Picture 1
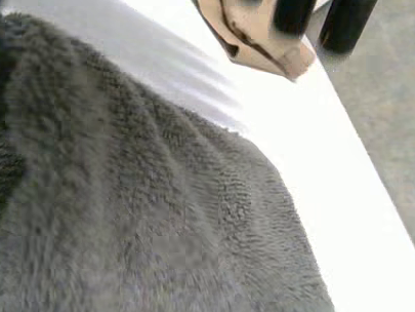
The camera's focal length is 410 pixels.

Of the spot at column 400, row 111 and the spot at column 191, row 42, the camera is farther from the spot at column 400, row 111.
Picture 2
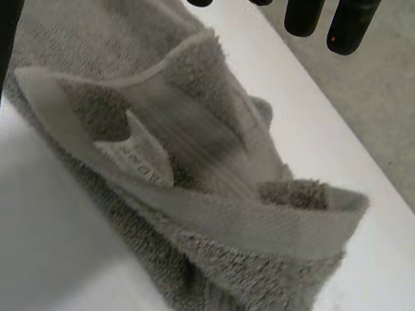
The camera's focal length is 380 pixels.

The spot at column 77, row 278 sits 17.6 cm from the camera.
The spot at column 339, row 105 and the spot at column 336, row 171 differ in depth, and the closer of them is the spot at column 336, row 171.
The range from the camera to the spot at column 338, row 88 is 63.8 cm.
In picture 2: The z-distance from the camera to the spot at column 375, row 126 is 62.6 cm.
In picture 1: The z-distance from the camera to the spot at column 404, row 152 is 67.3 cm.
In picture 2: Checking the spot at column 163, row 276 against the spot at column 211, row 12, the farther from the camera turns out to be the spot at column 211, row 12.
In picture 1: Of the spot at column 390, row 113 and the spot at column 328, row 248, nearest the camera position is the spot at column 328, row 248.
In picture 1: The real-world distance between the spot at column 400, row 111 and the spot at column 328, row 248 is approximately 41.1 cm.
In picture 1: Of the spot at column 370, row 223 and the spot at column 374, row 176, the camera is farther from the spot at column 374, row 176.
